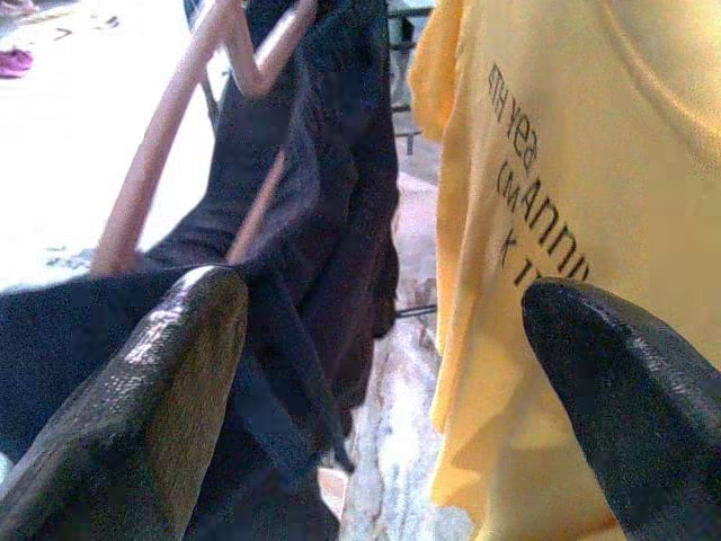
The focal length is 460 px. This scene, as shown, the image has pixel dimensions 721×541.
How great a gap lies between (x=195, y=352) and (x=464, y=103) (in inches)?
14.14

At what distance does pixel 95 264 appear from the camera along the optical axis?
0.423ft

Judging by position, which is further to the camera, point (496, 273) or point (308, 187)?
point (496, 273)

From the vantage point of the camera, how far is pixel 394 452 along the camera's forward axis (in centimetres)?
83.8

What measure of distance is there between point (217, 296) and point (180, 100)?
4.22 inches

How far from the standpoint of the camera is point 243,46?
18.9 cm

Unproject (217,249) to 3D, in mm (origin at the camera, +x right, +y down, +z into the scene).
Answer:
(-61, -9, 191)

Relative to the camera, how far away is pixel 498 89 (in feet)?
0.986

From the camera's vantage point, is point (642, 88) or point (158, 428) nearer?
point (158, 428)

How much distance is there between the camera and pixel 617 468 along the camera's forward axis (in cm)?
7.5

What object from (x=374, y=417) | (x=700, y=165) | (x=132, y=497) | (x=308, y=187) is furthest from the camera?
(x=374, y=417)

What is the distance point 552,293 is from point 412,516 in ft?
2.633

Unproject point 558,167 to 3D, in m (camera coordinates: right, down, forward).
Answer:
(0.104, -0.056, 0.247)

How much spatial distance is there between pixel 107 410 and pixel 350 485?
32.74 inches

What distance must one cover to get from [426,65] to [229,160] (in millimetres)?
294

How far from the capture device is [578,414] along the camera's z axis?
3.42 inches

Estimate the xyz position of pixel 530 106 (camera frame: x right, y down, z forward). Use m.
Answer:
(0.098, -0.098, 0.274)

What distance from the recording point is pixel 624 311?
7.8 cm

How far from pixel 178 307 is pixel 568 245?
0.204 metres

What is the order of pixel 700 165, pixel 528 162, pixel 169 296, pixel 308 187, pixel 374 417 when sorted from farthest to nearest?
pixel 374 417, pixel 528 162, pixel 308 187, pixel 700 165, pixel 169 296

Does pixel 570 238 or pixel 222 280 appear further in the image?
pixel 570 238

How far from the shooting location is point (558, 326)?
93 millimetres

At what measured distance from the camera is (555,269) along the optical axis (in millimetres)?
246
